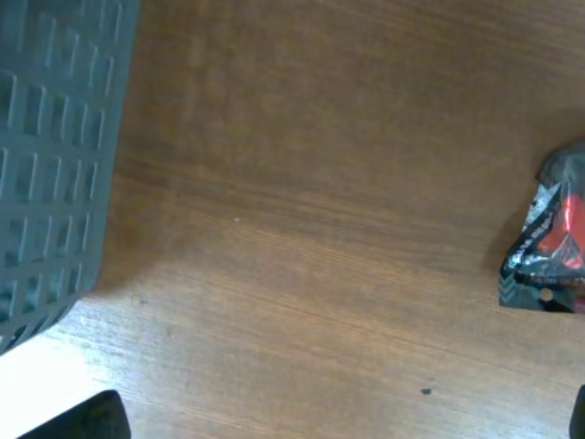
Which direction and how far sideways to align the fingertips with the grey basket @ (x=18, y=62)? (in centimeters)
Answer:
left by 16.7 cm
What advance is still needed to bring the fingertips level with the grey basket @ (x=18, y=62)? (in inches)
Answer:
6.8 in
